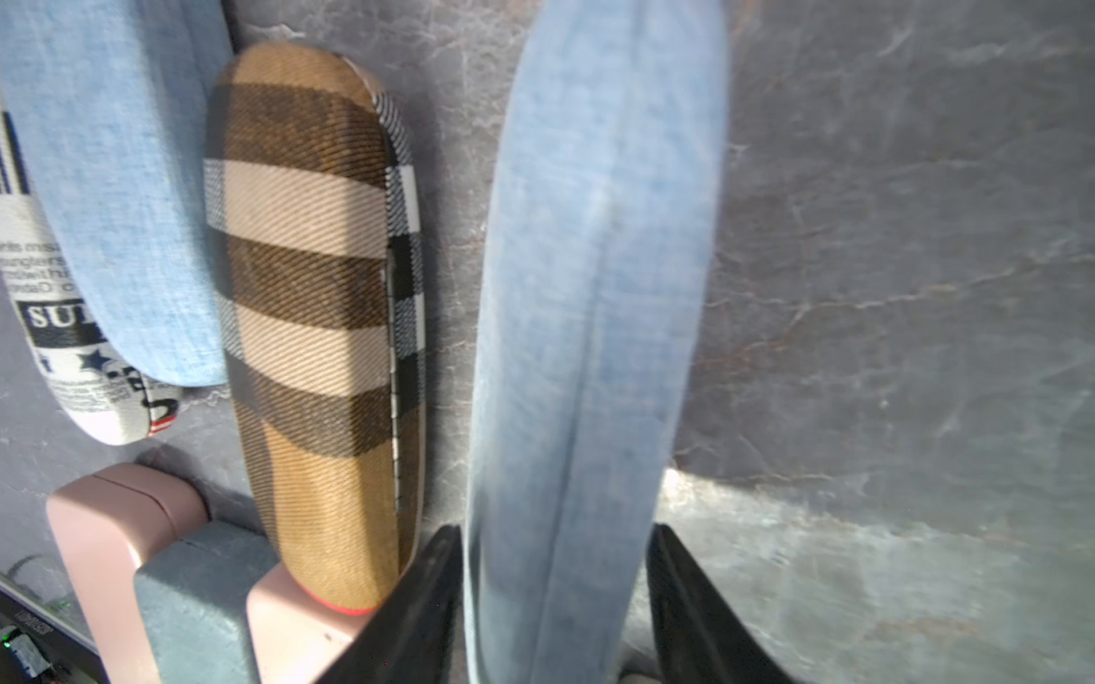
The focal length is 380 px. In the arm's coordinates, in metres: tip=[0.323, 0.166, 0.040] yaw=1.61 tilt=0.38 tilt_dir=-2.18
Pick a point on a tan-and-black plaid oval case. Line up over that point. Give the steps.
Tan-and-black plaid oval case: pixel (313, 296)
Spot straight below the gripper: (578, 482)
Error right in the image ≈ -0.055 m
Error up in the image ≈ 0.058 m
Image right, in the arm's axes = (cos(yaw), sin(yaw)) = (cos(1.61), sin(1.61)) = (-0.039, 0.999)
Image up, in the arm's axes = (-sin(yaw), cos(yaw)) = (-0.999, -0.039)
Move = error right · image right + error up · image up = -0.055 · (-0.039, 0.999) + 0.058 · (-0.999, -0.039) = (-0.056, -0.057) m
Goal = tip + move = (0.323, 0.166) + (-0.056, -0.057) = (0.267, 0.109) m
Distance to move = √((-0.056)² + (-0.057)²) = 0.080 m
Lined up already (within 0.02 m)? 0.080 ≥ 0.02, so no
